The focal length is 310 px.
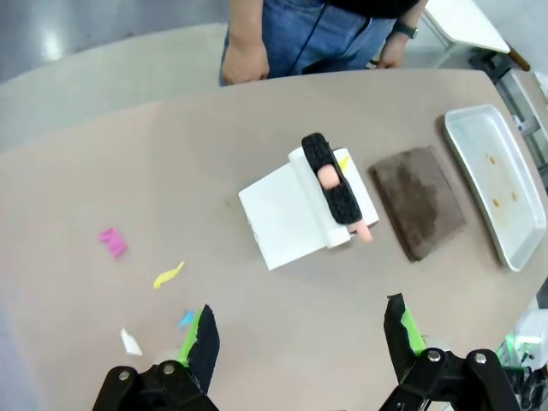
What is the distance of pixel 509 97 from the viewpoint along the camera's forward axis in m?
2.584

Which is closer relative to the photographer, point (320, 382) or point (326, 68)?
point (320, 382)

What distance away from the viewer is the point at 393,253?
430mm

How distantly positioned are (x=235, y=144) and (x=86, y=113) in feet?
3.752

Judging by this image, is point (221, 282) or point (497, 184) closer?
point (221, 282)

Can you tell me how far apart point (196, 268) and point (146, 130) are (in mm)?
188

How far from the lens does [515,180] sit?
610 mm

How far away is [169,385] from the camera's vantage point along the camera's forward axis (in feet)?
0.260

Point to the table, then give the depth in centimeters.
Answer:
(111, 171), 34.2 centimeters

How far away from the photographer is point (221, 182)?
1.255 feet

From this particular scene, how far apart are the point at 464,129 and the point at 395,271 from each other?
0.395 metres

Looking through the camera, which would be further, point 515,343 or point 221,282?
point 515,343

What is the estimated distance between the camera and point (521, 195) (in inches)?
23.67

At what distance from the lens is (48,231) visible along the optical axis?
298mm

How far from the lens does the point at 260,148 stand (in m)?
0.414

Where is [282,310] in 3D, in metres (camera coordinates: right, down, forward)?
(0.010, 0.119, 0.360)

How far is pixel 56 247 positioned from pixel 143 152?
6.24 inches

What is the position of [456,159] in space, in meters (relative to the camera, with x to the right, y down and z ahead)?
(0.362, -0.101, 0.542)
